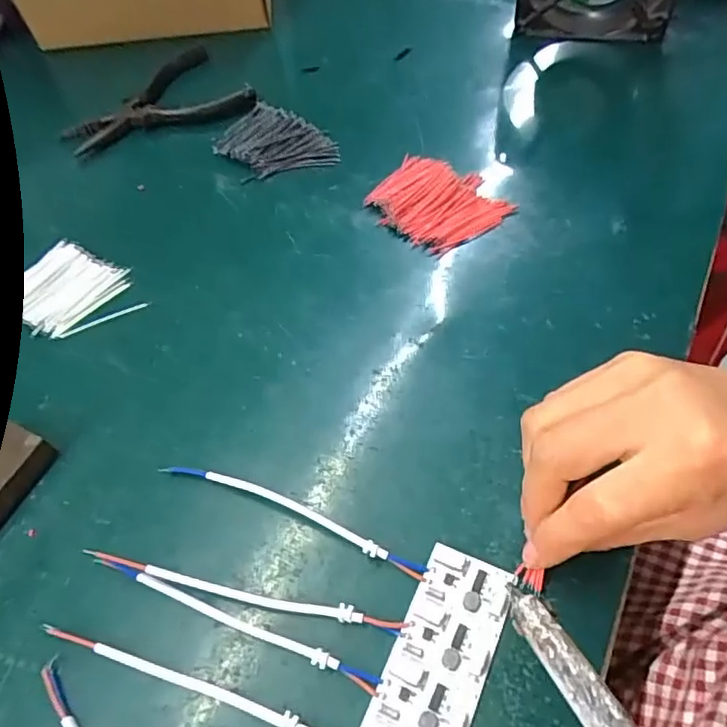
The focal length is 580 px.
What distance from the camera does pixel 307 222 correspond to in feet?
1.260

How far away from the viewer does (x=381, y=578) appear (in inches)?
10.04

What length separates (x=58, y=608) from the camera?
0.851 feet

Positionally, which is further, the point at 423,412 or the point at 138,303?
the point at 138,303

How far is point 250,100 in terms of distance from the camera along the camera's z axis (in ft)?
1.491

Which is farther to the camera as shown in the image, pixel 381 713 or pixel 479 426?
pixel 479 426

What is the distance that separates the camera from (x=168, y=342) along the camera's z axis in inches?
13.38

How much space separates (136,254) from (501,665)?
1.043ft

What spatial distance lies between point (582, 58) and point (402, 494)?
40.6 cm

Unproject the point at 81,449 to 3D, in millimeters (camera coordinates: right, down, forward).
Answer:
(-149, 45, 304)

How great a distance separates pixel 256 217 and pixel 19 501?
0.718 feet

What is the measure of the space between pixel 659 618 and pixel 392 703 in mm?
190

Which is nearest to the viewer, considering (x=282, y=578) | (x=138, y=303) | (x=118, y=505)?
(x=282, y=578)

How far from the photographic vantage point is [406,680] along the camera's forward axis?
0.233m

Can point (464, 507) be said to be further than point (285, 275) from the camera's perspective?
No

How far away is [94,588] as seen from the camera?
0.263 metres

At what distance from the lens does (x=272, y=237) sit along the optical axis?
379mm

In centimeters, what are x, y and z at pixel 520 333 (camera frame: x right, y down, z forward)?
(8.9, -1.7, 32.4)

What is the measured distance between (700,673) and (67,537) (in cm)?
34.1

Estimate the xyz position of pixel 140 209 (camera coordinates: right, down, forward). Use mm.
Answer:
(-154, -107, 399)

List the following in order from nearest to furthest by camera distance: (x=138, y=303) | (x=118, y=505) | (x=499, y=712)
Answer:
1. (x=499, y=712)
2. (x=118, y=505)
3. (x=138, y=303)

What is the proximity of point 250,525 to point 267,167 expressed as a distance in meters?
0.259

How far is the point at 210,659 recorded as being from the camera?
0.790 feet
